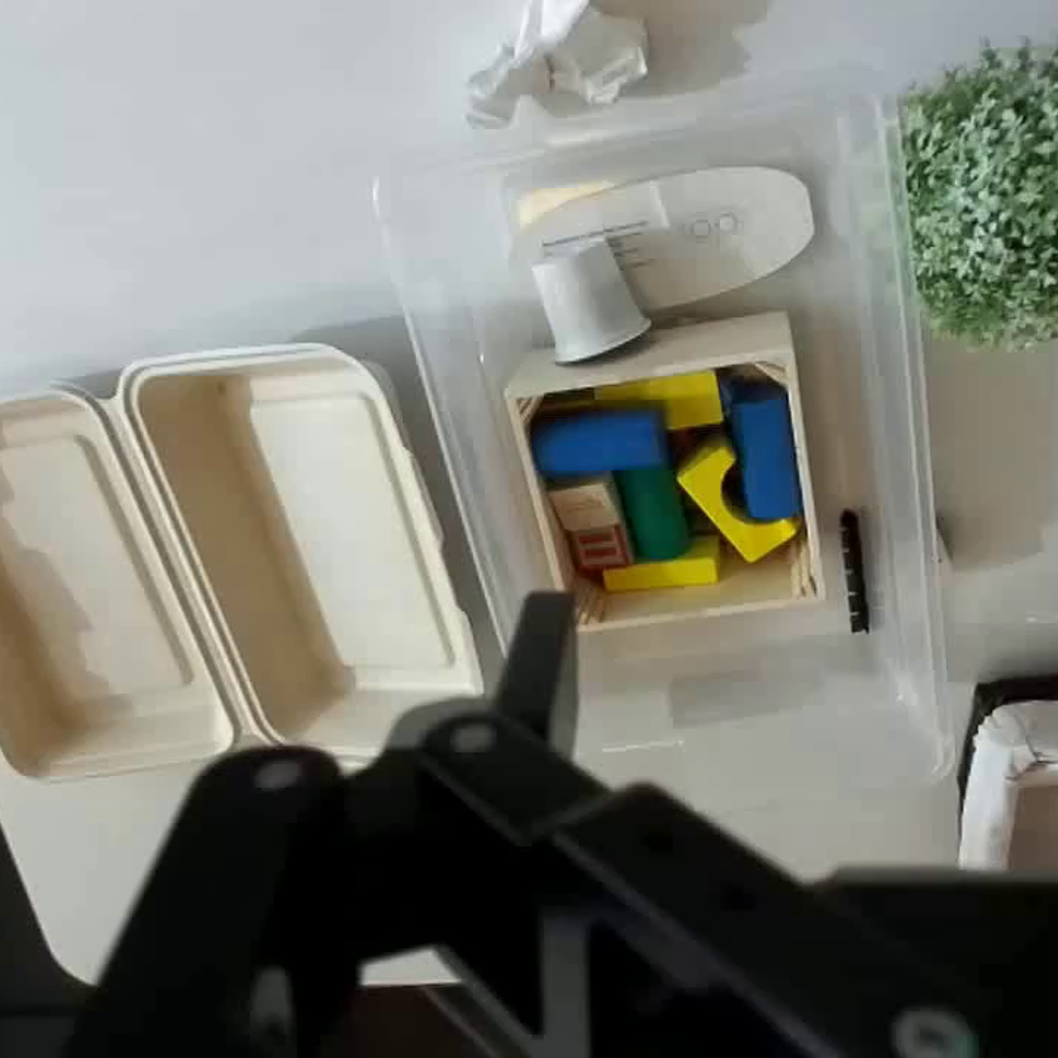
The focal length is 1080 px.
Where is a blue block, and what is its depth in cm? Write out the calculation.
Position in the image: (598, 443)
Edge pixels: (533, 448), (667, 436)
Span in pixels = √((667 - 533)² + (448 - 436)²) = 135 px
Actual span ≈ 6.4 cm
Depth = focal length × actual span / span in pixels = 1080 × 6.4 / 135 = 51.2 cm
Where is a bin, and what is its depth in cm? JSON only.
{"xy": [767, 697], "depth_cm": 61.3}
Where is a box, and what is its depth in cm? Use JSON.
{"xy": [716, 348], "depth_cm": 49.0}
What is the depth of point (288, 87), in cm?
50.1
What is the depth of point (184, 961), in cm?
8.4
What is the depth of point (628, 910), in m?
0.084
